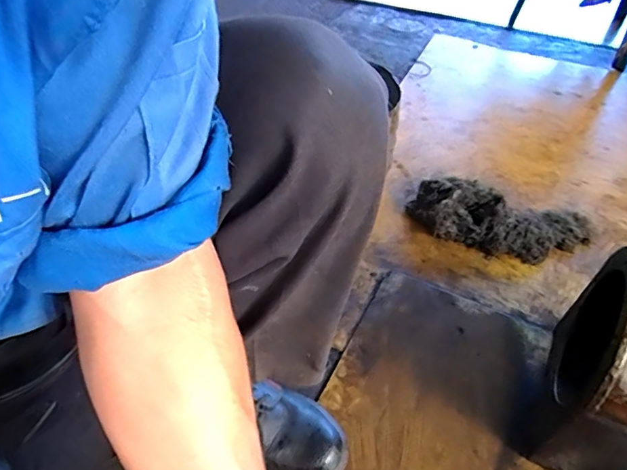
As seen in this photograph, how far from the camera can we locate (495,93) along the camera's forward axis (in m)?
1.200

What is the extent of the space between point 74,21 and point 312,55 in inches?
4.51

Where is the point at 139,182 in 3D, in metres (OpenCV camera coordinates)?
(-0.083, -0.025, 0.226)

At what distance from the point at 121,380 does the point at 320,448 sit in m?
0.342

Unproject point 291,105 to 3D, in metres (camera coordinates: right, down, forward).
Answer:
(-0.011, -0.065, 0.239)

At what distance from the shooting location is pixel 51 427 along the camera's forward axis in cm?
61.9

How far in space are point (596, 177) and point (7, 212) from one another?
1.042m

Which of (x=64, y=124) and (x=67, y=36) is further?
(x=64, y=124)

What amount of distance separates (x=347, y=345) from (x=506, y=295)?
28.5 centimetres

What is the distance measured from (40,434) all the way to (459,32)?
1.423m

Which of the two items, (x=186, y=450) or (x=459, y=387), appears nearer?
(x=186, y=450)

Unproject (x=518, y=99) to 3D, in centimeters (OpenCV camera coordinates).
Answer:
(50.9, -33.5, 118.1)

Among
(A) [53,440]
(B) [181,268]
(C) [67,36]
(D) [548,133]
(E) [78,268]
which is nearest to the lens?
(C) [67,36]

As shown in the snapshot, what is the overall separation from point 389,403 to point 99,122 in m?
0.540

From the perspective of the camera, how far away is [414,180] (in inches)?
37.16

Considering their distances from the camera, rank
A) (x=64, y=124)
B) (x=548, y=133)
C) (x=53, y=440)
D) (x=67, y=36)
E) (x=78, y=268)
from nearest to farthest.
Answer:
1. (x=67, y=36)
2. (x=64, y=124)
3. (x=78, y=268)
4. (x=53, y=440)
5. (x=548, y=133)

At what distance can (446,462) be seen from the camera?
57.1cm

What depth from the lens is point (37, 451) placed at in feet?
1.918

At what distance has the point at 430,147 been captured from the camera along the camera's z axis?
3.283ft

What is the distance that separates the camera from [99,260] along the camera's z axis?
236mm

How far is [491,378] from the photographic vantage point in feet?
2.151

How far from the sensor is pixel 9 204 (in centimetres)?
20.1
